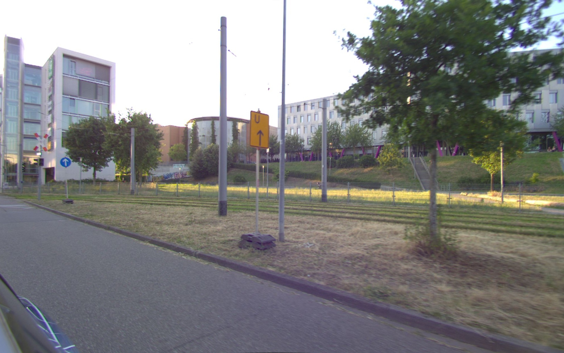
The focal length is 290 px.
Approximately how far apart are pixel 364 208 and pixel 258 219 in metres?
6.46

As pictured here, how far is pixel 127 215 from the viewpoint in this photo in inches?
483

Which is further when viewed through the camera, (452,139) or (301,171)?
(301,171)

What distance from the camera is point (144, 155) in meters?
35.0

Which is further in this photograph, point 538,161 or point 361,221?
point 538,161

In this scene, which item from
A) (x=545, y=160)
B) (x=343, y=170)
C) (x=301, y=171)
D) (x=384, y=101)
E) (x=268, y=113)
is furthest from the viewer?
(x=301, y=171)

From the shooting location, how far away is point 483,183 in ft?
139

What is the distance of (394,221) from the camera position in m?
9.01

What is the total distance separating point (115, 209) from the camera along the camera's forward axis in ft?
50.2

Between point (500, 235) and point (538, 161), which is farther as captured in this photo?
point (538, 161)

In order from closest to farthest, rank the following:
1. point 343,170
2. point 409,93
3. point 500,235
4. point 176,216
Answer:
point 409,93 → point 500,235 → point 176,216 → point 343,170

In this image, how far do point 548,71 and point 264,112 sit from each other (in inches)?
179

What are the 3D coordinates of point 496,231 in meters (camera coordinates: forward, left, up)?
(7.33, -5.48, -1.37)

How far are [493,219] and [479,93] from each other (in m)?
7.13

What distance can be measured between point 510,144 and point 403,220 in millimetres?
4556

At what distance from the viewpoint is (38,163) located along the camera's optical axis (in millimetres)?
61074

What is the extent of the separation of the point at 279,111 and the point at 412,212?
8.41m

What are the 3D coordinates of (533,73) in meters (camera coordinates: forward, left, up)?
(4.03, -3.52, 1.37)

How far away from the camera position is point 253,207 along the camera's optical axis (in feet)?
47.4

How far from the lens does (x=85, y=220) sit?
11.1 m

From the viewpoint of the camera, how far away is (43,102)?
2408 inches

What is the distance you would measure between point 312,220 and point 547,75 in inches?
255

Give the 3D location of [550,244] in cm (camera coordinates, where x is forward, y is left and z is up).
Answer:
(599, -558, -138)
